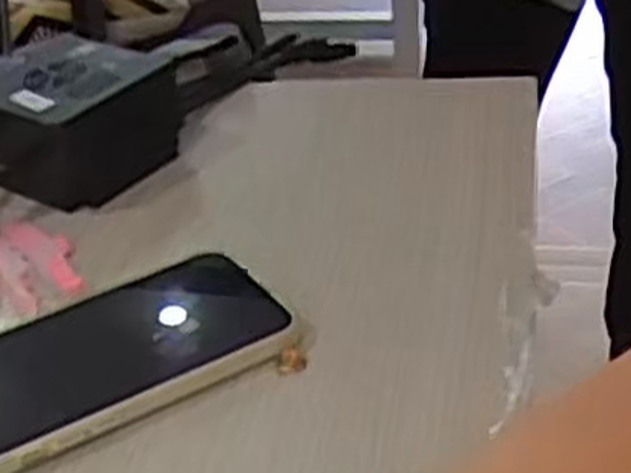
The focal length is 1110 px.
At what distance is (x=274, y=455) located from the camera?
37.1 cm

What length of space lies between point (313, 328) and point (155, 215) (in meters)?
0.113

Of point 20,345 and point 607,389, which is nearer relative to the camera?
point 607,389

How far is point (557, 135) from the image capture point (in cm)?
216.2

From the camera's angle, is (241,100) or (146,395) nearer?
(146,395)

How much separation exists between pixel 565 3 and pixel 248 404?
89.2cm

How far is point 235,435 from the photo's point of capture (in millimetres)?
379

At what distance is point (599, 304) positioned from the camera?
5.232 feet

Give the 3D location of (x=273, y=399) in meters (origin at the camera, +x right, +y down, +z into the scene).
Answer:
(-0.015, 0.059, 0.394)

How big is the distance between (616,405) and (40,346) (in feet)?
0.689

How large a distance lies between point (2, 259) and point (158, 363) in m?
0.107

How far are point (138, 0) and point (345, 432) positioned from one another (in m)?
1.053

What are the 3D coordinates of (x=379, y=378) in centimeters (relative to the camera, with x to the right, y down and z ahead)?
(2.4, 5.4, 41.3)

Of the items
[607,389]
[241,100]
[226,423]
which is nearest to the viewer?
[607,389]

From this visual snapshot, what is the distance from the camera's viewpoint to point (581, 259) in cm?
168.2

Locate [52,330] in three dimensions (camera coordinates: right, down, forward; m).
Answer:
(-0.098, 0.035, 0.410)

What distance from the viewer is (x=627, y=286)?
5.363ft

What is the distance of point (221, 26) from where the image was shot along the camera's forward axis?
4.920 ft

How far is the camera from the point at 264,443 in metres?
0.377

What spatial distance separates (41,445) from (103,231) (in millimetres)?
138

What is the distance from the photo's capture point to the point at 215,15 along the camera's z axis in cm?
148.0

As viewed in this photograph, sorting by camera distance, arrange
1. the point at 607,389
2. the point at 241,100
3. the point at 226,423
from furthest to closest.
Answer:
the point at 241,100 > the point at 226,423 > the point at 607,389
